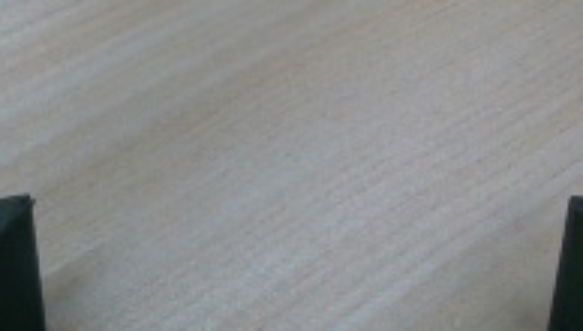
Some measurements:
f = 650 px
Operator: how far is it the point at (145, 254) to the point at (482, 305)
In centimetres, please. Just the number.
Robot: 5.9
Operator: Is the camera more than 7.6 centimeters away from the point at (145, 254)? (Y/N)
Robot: Y
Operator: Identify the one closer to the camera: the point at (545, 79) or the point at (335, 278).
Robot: point at (335, 278)
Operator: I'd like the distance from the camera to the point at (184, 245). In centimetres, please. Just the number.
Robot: 11.4
